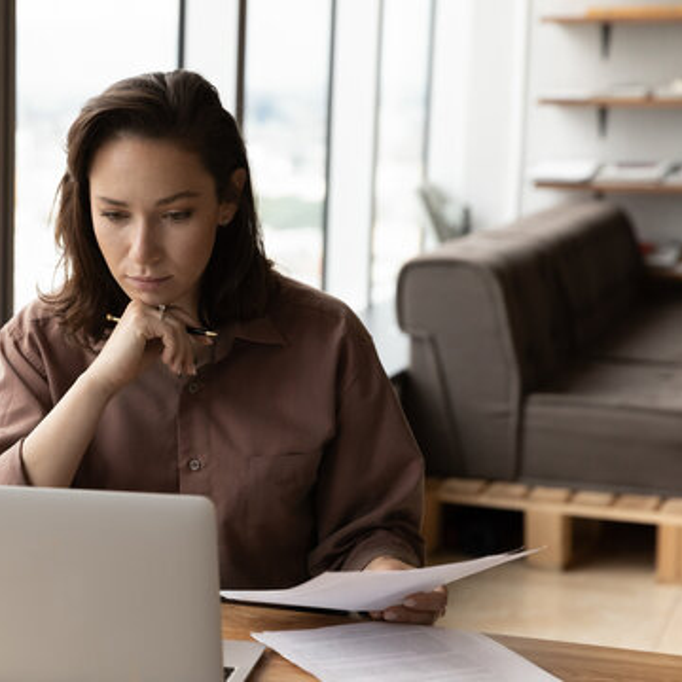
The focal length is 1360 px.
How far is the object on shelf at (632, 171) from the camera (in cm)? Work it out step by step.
Endpoints: (597, 172), (672, 172)
Physical span: about 33.2 cm
Span in pixels = 672 - 597 = 75 px
Distance from the camera = focal length * physical span / span in pixels = 1360 * 33.2 / 75 = 602.0 cm
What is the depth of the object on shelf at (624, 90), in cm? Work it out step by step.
Endpoints: (599, 91), (650, 90)
Physical span: about 22.8 cm
Span in pixels = sqrt((650 - 599)^2 + (91 - 90)^2) = 51 px
Distance from the camera = focal length * physical span / span in pixels = 1360 * 22.8 / 51 = 608.0 cm
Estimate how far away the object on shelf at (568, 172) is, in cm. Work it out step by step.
Endpoints: (527, 172), (598, 170)
Physical span: about 32.4 cm
Span in pixels = sqrt((598 - 527)^2 + (172 - 170)^2) = 71 px
Distance from the camera = focal length * physical span / span in pixels = 1360 * 32.4 / 71 = 620.6 cm
